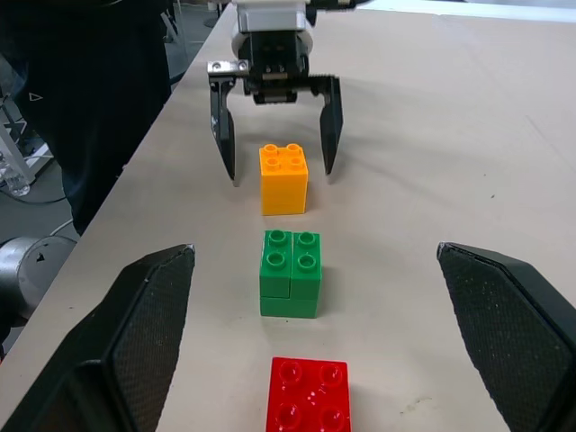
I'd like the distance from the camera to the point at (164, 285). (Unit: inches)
Roughly 3.1in from the viewpoint.
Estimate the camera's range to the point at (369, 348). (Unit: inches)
It's about 7.2in away.
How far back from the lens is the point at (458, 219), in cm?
Somewhere near 25.3cm.
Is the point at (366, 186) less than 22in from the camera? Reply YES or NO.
YES.
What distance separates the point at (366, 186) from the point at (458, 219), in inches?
That's roughly 2.7in.
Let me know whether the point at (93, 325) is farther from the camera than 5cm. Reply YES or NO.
YES.
